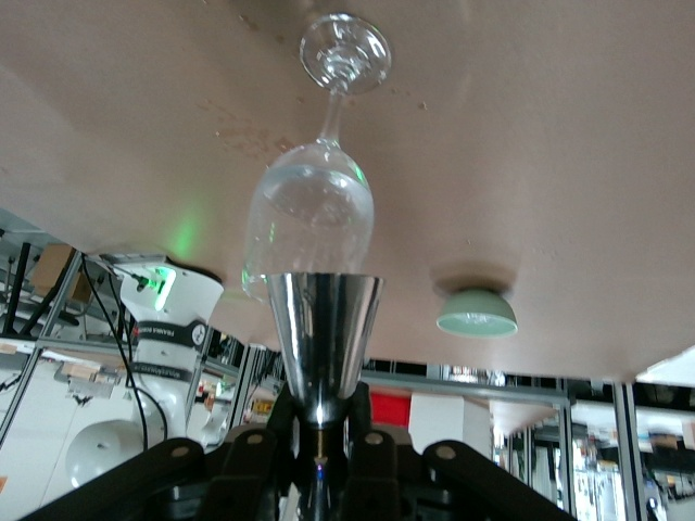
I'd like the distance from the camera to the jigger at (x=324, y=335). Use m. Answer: About 0.126m.
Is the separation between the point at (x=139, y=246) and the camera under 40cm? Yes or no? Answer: No.
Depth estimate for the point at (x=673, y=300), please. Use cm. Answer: Around 64.2cm.
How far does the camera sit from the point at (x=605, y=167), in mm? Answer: It's roughly 393mm from the lens.
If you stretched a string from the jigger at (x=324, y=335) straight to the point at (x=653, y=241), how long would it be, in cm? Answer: Looks like 52.9cm.
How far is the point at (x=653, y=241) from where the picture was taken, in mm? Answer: The camera is 500mm from the point at (x=653, y=241).
